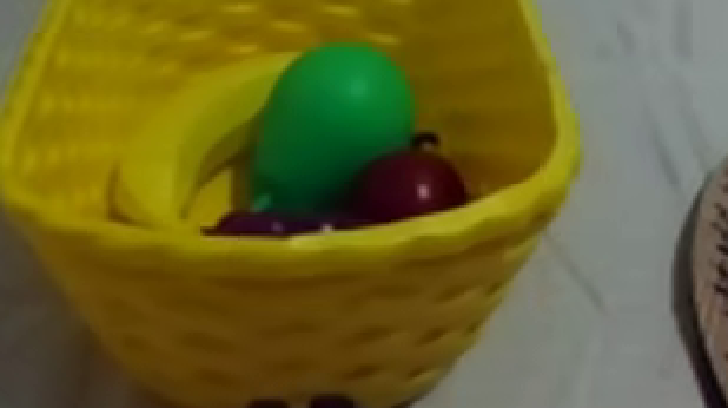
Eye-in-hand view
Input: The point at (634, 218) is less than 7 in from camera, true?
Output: Nope.
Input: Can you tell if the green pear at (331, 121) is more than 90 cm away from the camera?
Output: Nope.
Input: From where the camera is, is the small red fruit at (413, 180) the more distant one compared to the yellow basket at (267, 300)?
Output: Yep.
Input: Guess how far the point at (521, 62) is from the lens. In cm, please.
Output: ~32.7 cm.
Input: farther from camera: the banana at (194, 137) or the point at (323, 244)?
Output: The banana at (194, 137).
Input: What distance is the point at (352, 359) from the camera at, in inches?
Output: ~10.7 in.
